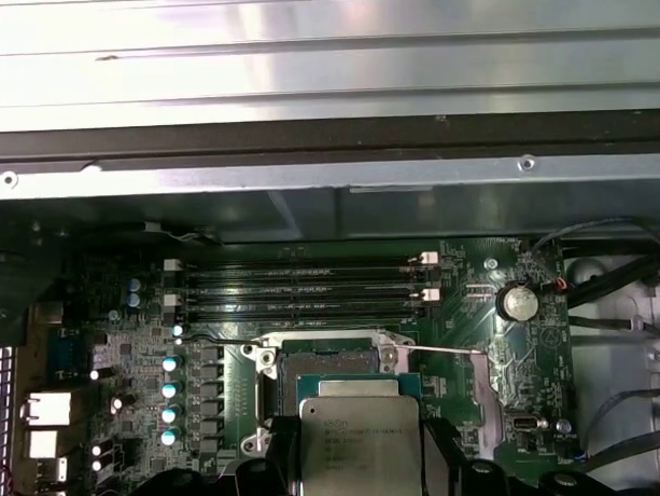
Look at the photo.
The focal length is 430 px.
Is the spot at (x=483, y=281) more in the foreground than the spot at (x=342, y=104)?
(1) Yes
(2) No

(1) Yes

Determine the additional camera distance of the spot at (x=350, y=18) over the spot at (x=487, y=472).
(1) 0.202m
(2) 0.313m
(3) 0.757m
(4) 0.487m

(1) 0.202m

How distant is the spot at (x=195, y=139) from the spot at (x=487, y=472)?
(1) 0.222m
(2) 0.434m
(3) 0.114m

(3) 0.114m

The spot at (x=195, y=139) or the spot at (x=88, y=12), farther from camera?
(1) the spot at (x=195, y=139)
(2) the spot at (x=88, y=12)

(2) the spot at (x=88, y=12)

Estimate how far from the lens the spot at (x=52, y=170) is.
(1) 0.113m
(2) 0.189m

(1) 0.113m

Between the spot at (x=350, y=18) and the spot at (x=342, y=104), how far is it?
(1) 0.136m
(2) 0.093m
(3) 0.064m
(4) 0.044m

(3) 0.064m

